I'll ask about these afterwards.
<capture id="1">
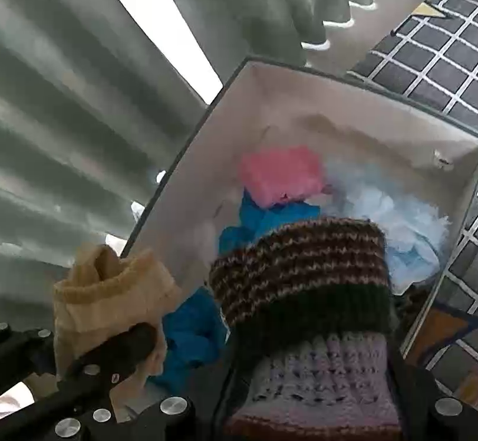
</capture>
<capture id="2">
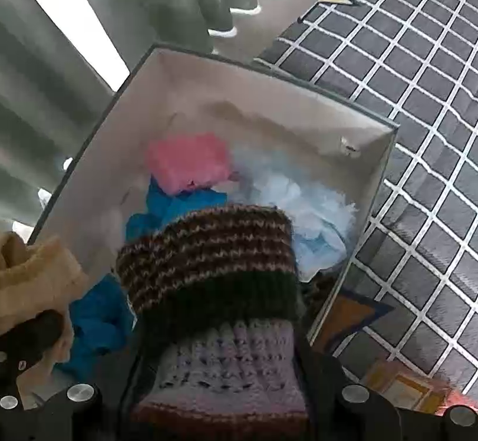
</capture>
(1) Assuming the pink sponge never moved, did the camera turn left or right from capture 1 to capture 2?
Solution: right
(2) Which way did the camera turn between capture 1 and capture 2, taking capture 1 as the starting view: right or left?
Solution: right
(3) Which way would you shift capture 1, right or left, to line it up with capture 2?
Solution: left
